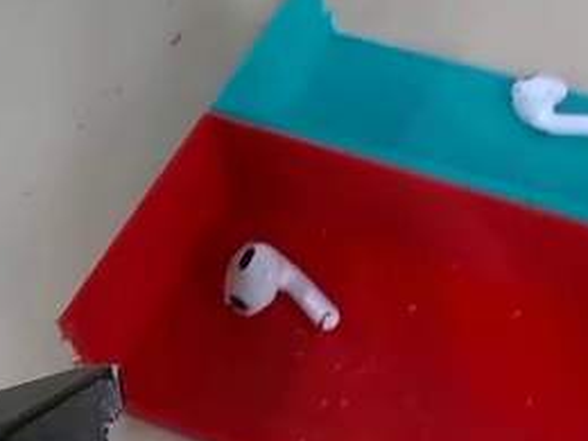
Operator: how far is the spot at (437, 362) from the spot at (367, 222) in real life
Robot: 4.4cm.
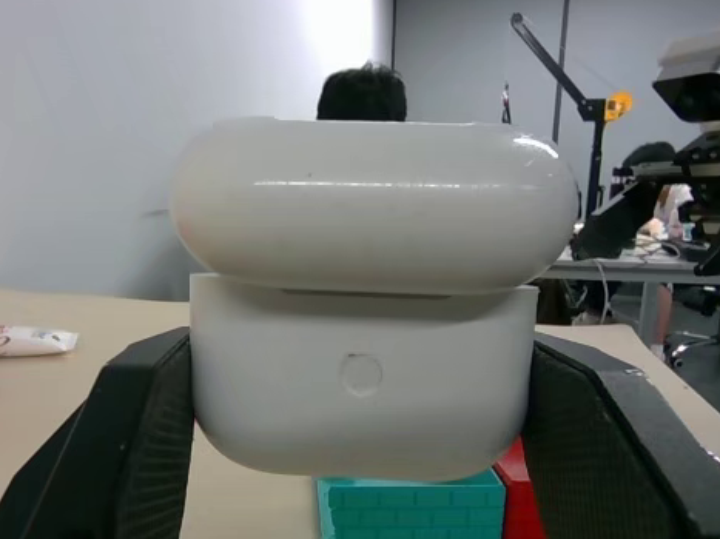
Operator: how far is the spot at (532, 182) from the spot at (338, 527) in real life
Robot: 20.3cm.
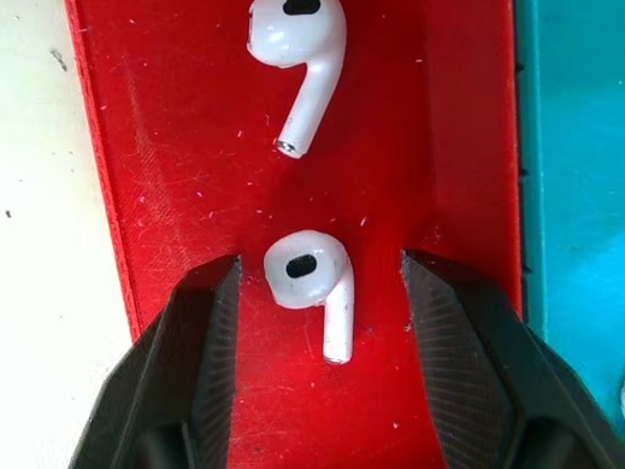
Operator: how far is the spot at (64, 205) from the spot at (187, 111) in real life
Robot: 3.6cm.
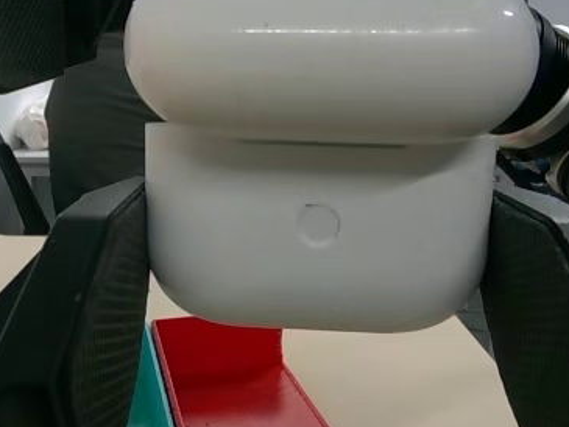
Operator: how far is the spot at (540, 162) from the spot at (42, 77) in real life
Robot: 25.5cm.
